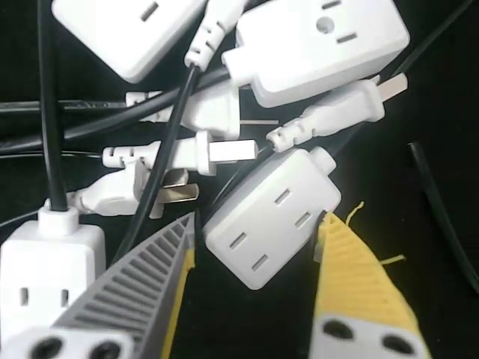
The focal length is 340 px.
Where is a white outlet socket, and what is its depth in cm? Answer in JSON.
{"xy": [269, 224], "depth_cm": 11.4}
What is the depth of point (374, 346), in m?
0.070
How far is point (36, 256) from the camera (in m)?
0.103
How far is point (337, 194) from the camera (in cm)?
11.8
